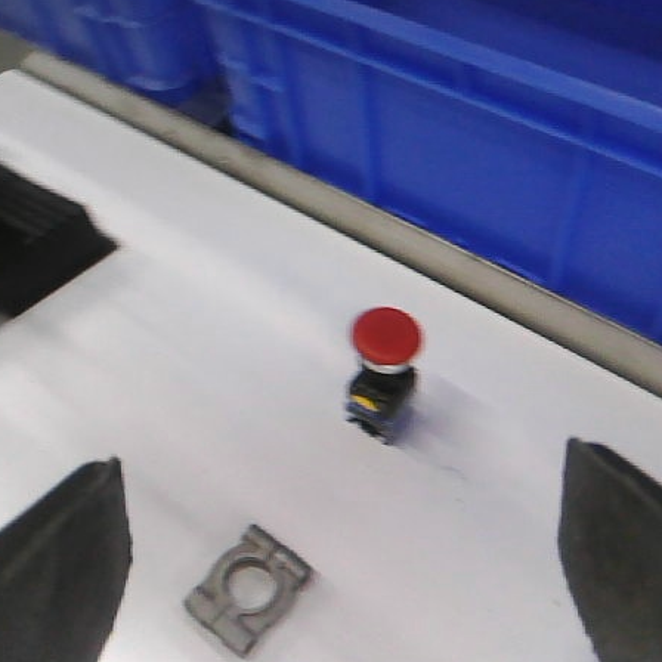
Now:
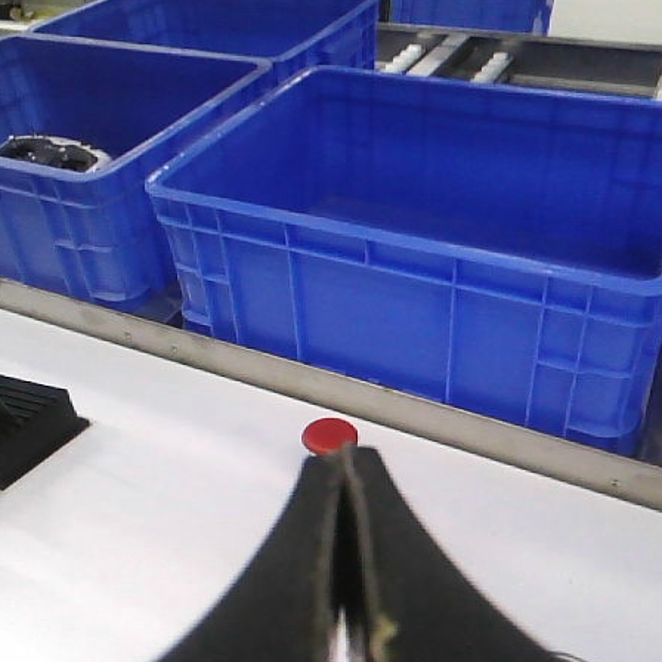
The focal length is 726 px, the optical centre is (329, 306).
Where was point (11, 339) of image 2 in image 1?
[43, 121]
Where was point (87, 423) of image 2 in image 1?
[114, 245]
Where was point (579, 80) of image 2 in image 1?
out of view
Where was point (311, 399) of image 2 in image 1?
[379, 247]
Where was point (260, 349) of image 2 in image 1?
[322, 178]
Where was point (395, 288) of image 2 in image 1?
[502, 134]
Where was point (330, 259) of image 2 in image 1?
[418, 81]
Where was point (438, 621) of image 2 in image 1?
on the gripper
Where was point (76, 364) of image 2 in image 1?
[111, 164]
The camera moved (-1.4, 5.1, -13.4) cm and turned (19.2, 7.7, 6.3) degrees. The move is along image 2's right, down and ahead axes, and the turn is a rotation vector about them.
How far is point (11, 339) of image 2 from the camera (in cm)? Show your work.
Match in image 1: (43, 121)
Lens distortion: small
Without the rotation = (43, 121) rotated by (-19.2, -7.7, -6.3) degrees = (-76, 404)
Parallax in x = -76 − 11 = -87 px
Pixels from centre = -76 − 329 = -405 px
Depth = (focal length × move right − pixels from centre × move ahead) ÷ parallax = (726 × (-1.4) − (-405) × (-13.4)) ÷ (-87) = (-1016.4 − 5427) ÷ (-87) = -6443.4 ÷ (-87) = 74.1 cm
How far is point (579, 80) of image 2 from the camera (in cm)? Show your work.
Match in image 1: out of view, so can't triangulate
Depth by eye ≈ 131.5 cm
